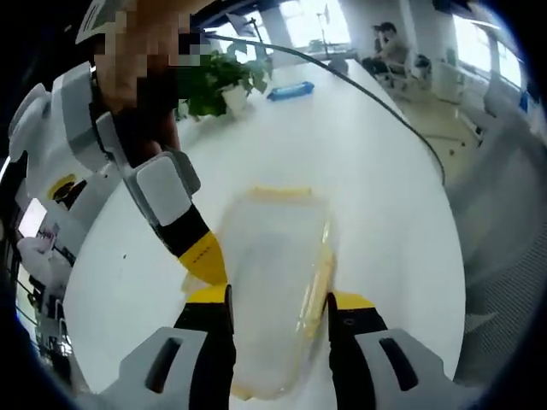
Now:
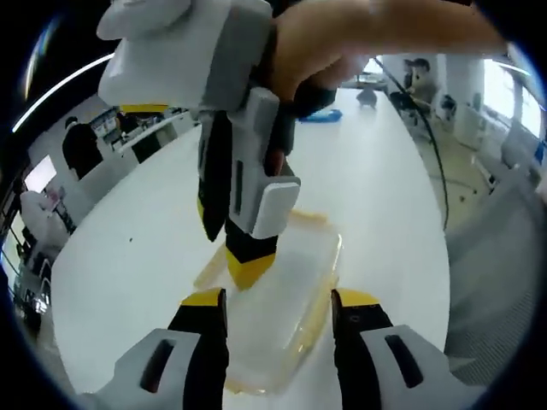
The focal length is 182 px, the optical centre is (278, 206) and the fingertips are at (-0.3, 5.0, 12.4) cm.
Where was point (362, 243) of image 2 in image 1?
[354, 211]
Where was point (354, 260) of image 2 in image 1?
[348, 231]
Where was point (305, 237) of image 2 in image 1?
[293, 214]
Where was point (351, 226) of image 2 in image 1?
[339, 196]
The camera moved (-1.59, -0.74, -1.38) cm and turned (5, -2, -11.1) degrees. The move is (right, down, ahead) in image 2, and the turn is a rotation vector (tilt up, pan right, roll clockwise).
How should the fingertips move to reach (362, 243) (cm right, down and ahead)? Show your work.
Same point in image 1: (354, 211)
Lens distortion: small
Corrected for the turn = (354, 211) rotated by (-5, 2, 11.1) degrees = (358, 243)
Disparity in x = 358 - 362 = -4 px, too small to triangulate
Depth by eye ≈ 23.0 cm
Right of the camera ≈ 11.7 cm
Down from the camera ≈ 5.2 cm
From the fingertips = (right, down, depth) - fingertips = (11.7, 5.2, 23.0) - (-0.3, 5.0, 12.4) = (12.0, 0.2, 10.6) cm
If I closed now, would that point be between the fingertips? no
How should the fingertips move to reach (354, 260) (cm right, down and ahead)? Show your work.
Same point in image 1: (348, 231)
Lens distortion: small
Corrected for the turn = (348, 231) rotated by (-5, 2, 11.1) degrees = (349, 262)
Disparity in x = 349 - 354 = -5 px, too small to triangulate
Depth by eye ≈ 21.5 cm
Right of the camera ≈ 9.8 cm
Down from the camera ≈ 7.1 cm
From the fingertips = (right, down, depth) - fingertips = (9.8, 7.1, 21.5) - (-0.3, 5.0, 12.4) = (10.1, 2.1, 9.1) cm
If I closed now, would that point be between the fingertips? no
